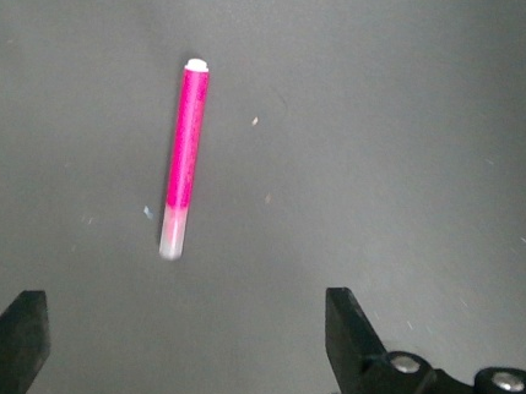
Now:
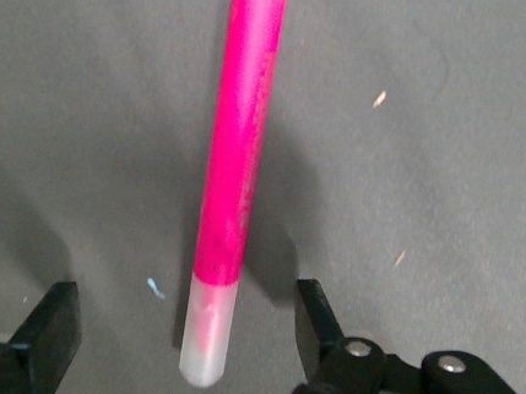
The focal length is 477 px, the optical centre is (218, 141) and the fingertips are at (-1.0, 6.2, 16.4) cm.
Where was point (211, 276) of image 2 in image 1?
[174, 203]
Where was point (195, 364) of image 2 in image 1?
[167, 248]
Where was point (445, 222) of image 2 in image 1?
[290, 180]
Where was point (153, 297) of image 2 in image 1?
[146, 218]
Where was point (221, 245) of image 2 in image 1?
[177, 189]
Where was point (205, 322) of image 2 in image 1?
[171, 226]
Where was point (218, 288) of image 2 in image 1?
[177, 209]
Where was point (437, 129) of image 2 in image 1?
[283, 135]
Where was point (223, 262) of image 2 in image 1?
[179, 196]
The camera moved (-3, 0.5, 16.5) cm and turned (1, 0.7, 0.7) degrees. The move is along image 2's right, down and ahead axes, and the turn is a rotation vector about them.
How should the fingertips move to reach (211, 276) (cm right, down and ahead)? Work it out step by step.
Match in image 1: (174, 203)
Lens distortion: small
Corrected for the turn = (174, 203) rotated by (-1, -0.7, -0.7) degrees = (169, 212)
Shift in y = 212 − 276 = -64 px
Pixels from centre = 212 − 141 = 71 px
Depth = (focal length × move down − pixels from centre × move ahead) / shift = (477 × 0.5 − 71 × 16.5) / (-64) = (238.5 − 1171.5) / (-64) = -933 / (-64) = 14.6 cm
Right of the camera = (x − centre x) × depth / focal length = (211 − 218) × 14.6 / 477 = -0.2 cm
Down from the camera = (y − centre y) × depth / focal length = (276 − 141) × 14.6 / 477 = 4.1 cm
Offset = (right, down, depth) − fingertips = (-0.2, 4.1, 14.6) − (-1.0, 6.2, 16.4) = (0.8, -2.1, -1.8) cm
If I closed now, would that point be between the fingertips? no
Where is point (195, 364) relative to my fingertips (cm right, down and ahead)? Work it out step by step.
Match in image 1: (167, 248)
Lens distortion: small
Corrected for the turn = (167, 248) rotated by (-1, -0.7, -0.7) degrees = (162, 258)
Shift in y = 258 − 364 = -106 px
Pixels from centre = 258 − 141 = 117 px
Depth = (focal length × move down − pixels from centre × move ahead) / shift = (477 × 0.5 − 117 × 16.5) / (-106) = (238.5 − 1930.5) / (-106) = -1692 / (-106) = 16.0 cm
Right of the camera = (x − centre x) × depth / focal length = (195 − 218) × 16.0 / 477 = -0.8 cm
Down from the camera = (y − centre y) × depth / focal length = (364 − 141) × 16.0 / 477 = 7.5 cm
Offset = (right, down, depth) − fingertips = (-0.8, 7.5, 16.0) − (-1.0, 6.2, 16.4) = (0.2, 1.3, -0.4) cm
If I closed now, would that point be between the fingertips? maybe
